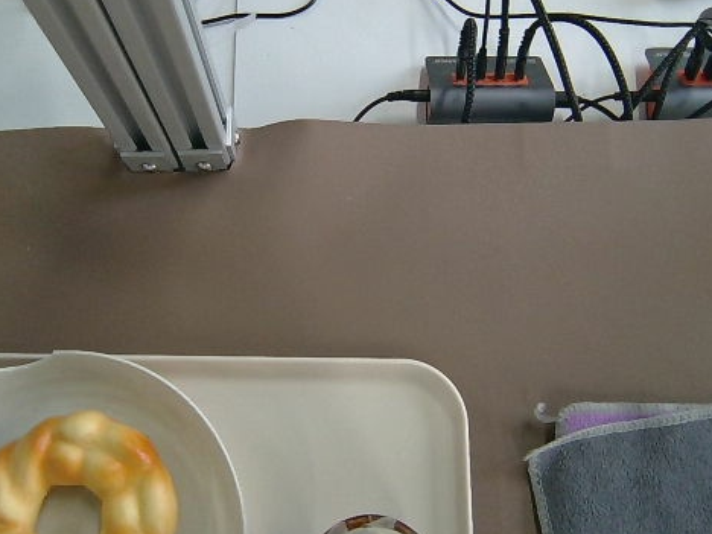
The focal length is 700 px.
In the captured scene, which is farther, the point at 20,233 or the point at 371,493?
the point at 20,233

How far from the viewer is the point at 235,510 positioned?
0.35 m

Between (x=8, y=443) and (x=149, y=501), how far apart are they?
0.08 meters

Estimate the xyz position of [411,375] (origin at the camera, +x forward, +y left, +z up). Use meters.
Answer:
(0.389, -0.030, -0.060)

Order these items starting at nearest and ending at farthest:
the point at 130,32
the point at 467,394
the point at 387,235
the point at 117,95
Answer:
1. the point at 130,32
2. the point at 117,95
3. the point at 467,394
4. the point at 387,235

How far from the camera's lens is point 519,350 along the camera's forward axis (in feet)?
1.31

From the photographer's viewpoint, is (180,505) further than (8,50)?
No

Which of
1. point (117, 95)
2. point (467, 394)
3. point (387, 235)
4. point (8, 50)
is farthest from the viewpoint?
point (8, 50)

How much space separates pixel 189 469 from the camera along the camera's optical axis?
367 mm

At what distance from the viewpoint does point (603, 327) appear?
1.322 feet

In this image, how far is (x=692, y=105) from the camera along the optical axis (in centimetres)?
53.3

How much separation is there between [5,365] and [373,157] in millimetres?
244

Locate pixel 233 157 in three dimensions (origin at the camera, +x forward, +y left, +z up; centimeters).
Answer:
(42.5, 7.4, 6.7)

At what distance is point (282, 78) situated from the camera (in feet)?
1.87

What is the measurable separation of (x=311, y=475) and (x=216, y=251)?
0.457 ft

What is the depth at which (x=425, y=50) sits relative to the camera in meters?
0.58

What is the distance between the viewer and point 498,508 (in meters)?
0.37

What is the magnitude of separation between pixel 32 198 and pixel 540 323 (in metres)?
0.31

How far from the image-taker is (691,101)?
1.747 feet

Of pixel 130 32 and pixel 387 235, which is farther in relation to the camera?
pixel 387 235

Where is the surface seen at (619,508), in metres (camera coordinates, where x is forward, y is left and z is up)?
(0.366, -0.136, -0.125)

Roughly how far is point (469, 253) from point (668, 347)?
122mm

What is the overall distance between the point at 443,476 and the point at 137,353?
18.2 cm
